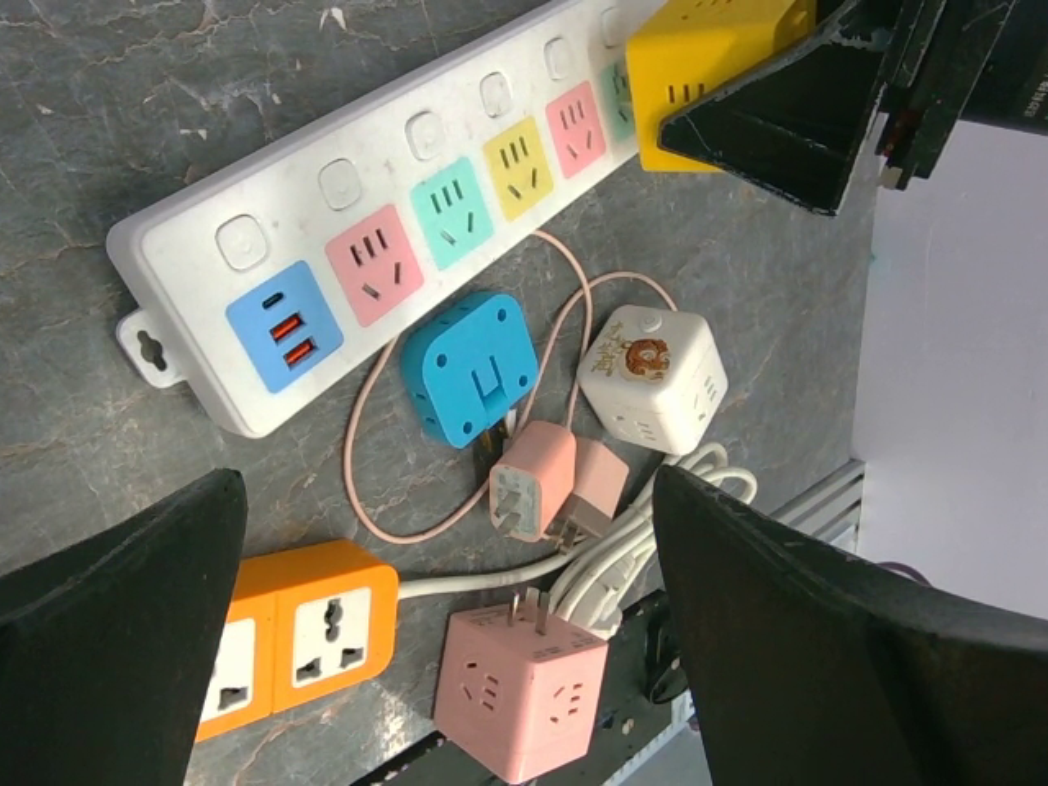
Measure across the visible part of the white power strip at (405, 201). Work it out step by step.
Real size ≈ 7.9 cm
Opposite edges: (354, 101), (452, 292)
Size in pixels = sqrt((452 - 354)^2 + (292 - 101)^2) = 215 px
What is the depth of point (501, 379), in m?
0.331
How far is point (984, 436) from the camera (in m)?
0.668
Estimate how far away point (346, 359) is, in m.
0.254
